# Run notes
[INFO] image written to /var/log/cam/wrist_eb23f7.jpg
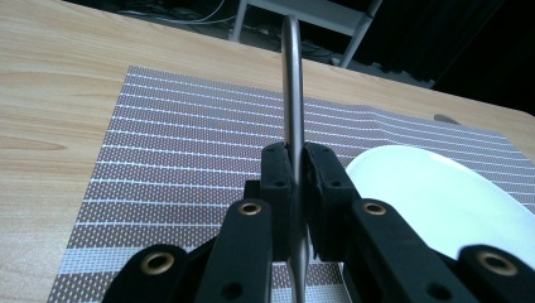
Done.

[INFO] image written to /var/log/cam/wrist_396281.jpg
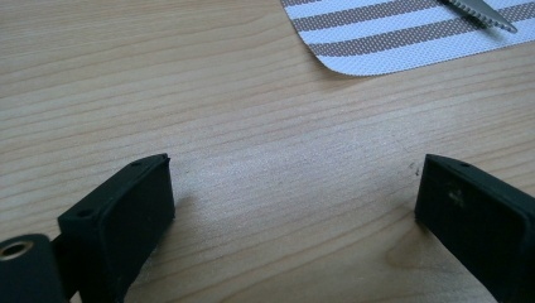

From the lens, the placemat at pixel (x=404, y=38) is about 0.139 m away.
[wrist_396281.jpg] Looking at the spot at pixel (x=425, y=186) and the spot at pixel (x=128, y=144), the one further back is the spot at pixel (x=128, y=144).
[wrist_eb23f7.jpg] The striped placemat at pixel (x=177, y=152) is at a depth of 0.176 m.
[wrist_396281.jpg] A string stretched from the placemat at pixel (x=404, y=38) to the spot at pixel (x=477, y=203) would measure 0.103 m.
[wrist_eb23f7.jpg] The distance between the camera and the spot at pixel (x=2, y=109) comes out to 0.158 m.
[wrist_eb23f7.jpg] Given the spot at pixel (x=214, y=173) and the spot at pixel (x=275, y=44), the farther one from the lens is the spot at pixel (x=275, y=44).
